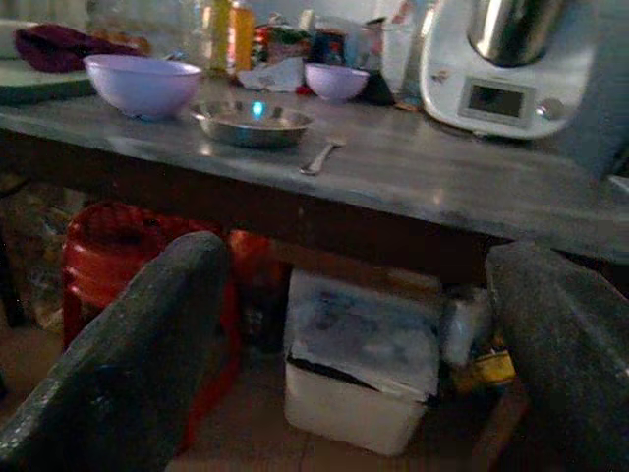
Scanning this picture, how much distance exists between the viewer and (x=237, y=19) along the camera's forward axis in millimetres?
834

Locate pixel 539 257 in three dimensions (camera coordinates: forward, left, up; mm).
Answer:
(85, -48, -5)

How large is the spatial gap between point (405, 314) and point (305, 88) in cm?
59.0

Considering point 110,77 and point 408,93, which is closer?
point 110,77

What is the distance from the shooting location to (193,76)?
52.4 centimetres

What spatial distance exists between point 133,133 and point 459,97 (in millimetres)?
564

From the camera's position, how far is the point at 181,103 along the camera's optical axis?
52.7 centimetres

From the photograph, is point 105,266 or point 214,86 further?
point 214,86

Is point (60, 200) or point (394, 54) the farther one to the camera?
point (60, 200)

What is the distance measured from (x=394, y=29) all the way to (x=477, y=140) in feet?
1.23

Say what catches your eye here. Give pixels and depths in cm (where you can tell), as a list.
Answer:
- white box (358,369): 83.2 cm
- grey table (472,187): 46.4 cm
- lilac bowl (142,87)
- fork (322,156): 47.7 cm
- steel dish (253,125)

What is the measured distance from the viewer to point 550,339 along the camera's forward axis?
7.4 cm

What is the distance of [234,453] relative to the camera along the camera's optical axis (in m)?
0.88

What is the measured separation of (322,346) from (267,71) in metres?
0.61

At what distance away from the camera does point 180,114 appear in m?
0.56

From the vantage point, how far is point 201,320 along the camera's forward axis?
0.269 ft

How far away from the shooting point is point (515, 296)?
8.8 cm

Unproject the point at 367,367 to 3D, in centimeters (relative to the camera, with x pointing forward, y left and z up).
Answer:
(83.4, -10.9, -28.3)
